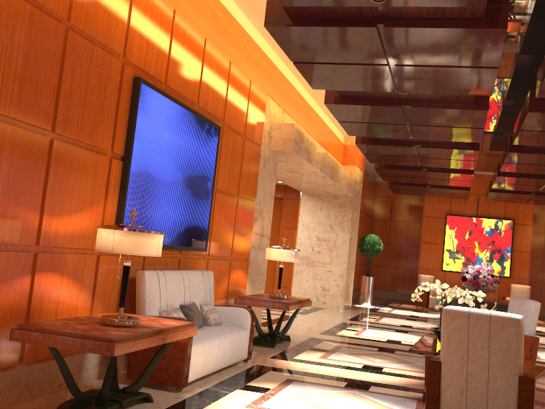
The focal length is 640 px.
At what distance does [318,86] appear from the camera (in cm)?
783

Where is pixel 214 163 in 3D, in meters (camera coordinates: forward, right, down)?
(7.30, -0.66, -0.47)

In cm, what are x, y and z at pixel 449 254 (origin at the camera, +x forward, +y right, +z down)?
(1919, 537, 152)

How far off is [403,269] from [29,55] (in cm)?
1881

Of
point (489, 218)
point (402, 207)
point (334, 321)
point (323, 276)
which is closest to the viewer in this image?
point (334, 321)

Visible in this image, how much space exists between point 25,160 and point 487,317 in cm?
325

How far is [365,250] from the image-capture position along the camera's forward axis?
17.4 metres

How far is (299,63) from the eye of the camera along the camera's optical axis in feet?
22.9

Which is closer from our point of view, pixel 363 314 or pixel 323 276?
pixel 363 314

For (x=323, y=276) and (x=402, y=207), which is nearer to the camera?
(x=323, y=276)

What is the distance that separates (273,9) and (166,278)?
2668mm

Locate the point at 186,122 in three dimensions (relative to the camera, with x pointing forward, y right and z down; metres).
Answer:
(6.48, -0.87, -0.83)

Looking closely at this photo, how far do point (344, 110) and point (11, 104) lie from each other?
5.59m

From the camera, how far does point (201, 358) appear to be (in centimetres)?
553

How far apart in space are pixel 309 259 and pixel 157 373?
10492 millimetres

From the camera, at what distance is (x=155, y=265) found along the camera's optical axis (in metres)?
6.22

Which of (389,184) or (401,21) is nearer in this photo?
(401,21)

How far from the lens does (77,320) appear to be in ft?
14.8

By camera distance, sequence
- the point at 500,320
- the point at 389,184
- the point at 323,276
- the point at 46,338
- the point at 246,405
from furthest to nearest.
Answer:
the point at 389,184
the point at 323,276
the point at 246,405
the point at 500,320
the point at 46,338

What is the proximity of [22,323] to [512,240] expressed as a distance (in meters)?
16.8

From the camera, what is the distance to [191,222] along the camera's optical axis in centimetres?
681

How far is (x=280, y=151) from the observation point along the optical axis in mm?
9747

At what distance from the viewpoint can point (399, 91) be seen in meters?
8.01
